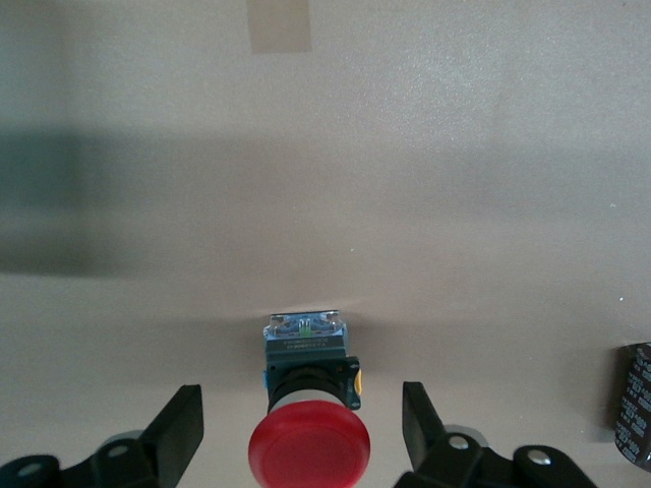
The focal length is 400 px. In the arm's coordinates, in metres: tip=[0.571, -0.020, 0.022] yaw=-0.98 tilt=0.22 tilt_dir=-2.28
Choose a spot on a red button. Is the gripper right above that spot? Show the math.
Red button: pixel (310, 444)
Where the gripper would land: (303, 354)
Offset right in the image ≈ 0.003 m
Offset up in the image ≈ 0.016 m, after correcting for the viewing angle (in raw pixels, the point is below the landing spot)
Image right, in the arm's axes = (cos(yaw), sin(yaw)) = (cos(-0.98), sin(-0.98)) = (0.557, -0.830)
Image up, in the arm's axes = (-sin(yaw), cos(yaw)) = (0.830, 0.557)
Move = offset right * image right + offset up * image up = 0.003 * (0.557, -0.830) + 0.016 * (0.830, 0.557) = (0.015, 0.006) m
New position = tip + move = (0.571, -0.020) + (0.015, 0.006) = (0.586, -0.014) m
Distance to move = sqrt(0.015^2 + 0.006^2) = 0.016 m
Lined up (within 0.02 m)? 0.016 < 0.02, so yes
